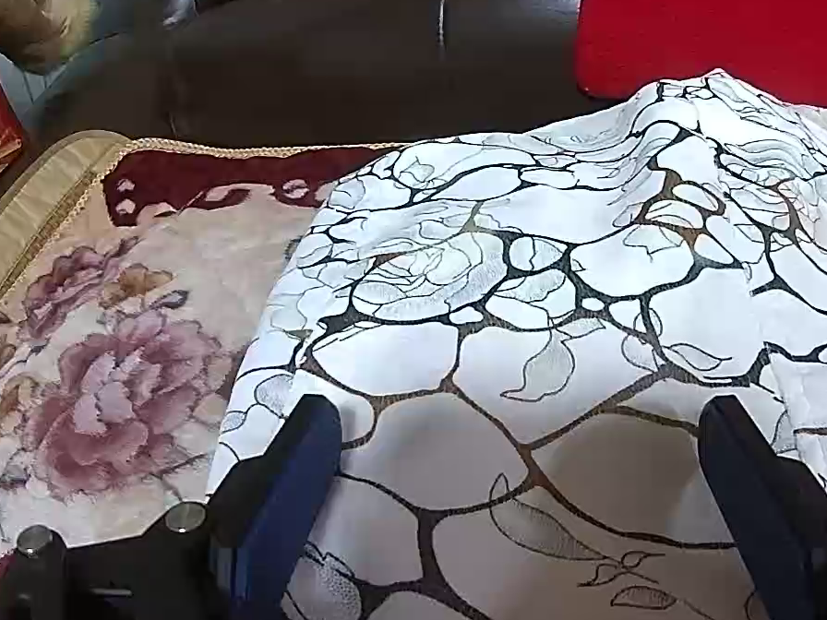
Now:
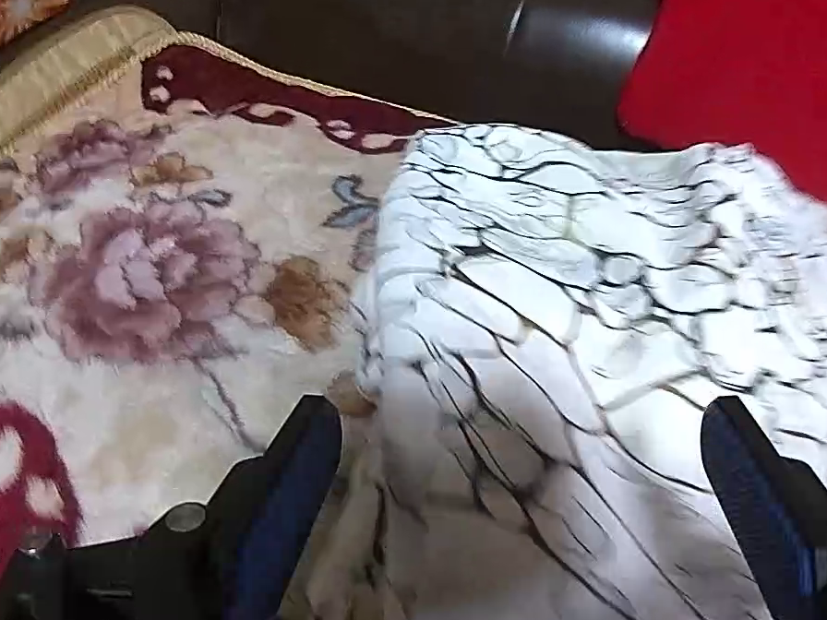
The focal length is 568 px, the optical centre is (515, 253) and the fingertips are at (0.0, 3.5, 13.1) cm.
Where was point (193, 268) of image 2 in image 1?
[158, 379]
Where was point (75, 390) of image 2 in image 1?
[63, 527]
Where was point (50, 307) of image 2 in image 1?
[38, 451]
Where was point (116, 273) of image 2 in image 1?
[90, 402]
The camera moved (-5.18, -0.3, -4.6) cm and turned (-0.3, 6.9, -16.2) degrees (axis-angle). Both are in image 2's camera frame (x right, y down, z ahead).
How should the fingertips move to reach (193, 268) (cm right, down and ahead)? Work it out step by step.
Match in image 1: (158, 379)
Lens distortion: too large to triangulate
Estimated depth ≈ 26.8 cm
Right of the camera ≈ -17.2 cm
Down from the camera ≈ 0.8 cm
Offset = (right, down, depth) − fingertips = (-17.2, 0.8, 26.8) − (0.0, 3.5, 13.1) = (-17.2, -2.7, 13.7) cm
Would the fingertips close on that exact spot? no
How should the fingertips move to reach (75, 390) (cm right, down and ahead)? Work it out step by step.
Match in image 1: (63, 527)
Lens distortion: too large to triangulate
Estimated depth ≈ 19.2 cm
Right of the camera ≈ -19.7 cm
Down from the camera ≈ 6.1 cm
Offset = (right, down, depth) − fingertips = (-19.7, 6.1, 19.2) − (0.0, 3.5, 13.1) = (-19.7, 2.6, 6.1) cm
Would the fingertips close on that exact spot? no
